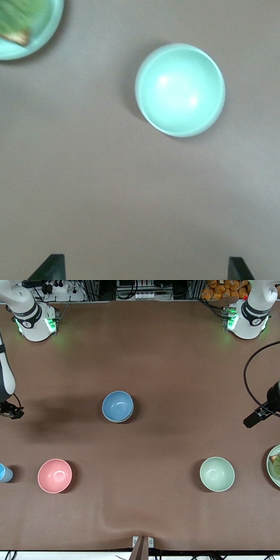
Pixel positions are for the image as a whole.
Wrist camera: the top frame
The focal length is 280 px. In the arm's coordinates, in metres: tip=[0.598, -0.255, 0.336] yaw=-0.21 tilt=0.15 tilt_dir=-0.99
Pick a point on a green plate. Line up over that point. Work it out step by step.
Green plate: at (12, 51)
Where the gripper would land: (137, 164)
Gap right in the image ≈ -0.188 m
Gap up in the image ≈ 0.192 m
Image right, in the arm's axes = (cos(yaw), sin(yaw)) = (cos(-0.21), sin(-0.21)) = (0.978, -0.208)
Image up, in the arm's axes = (-sin(yaw), cos(yaw)) = (0.208, 0.978)
Move = gap right * image right + gap up * image up = -0.188 * (0.978, -0.208) + 0.192 * (0.208, 0.978) = (-0.144, 0.227) m
Target = tip + move = (0.598, -0.255) + (-0.144, 0.227) = (0.454, -0.028) m
Distance to move = sqrt((-0.144)^2 + 0.227^2) = 0.269 m
Already lined up (within 0.02 m)? 0.269 >= 0.02, so no
